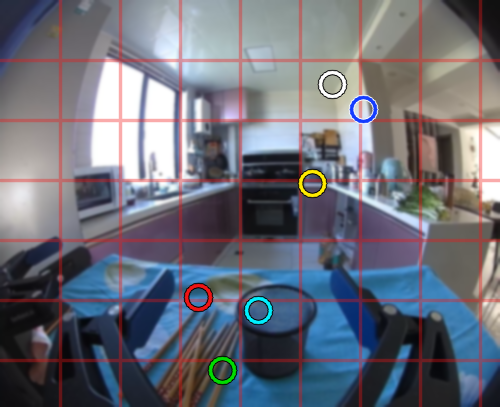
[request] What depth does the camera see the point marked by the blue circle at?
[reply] Approx. 151.7 centimeters
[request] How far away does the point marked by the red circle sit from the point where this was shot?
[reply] Approx. 35.4 centimeters
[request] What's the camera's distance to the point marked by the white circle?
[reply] Approx. 217.7 centimeters
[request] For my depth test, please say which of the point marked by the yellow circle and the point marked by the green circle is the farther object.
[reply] The point marked by the yellow circle
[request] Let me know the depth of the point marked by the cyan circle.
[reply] Approx. 21.5 centimeters
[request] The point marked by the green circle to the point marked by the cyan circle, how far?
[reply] Approx. 9.9 centimeters
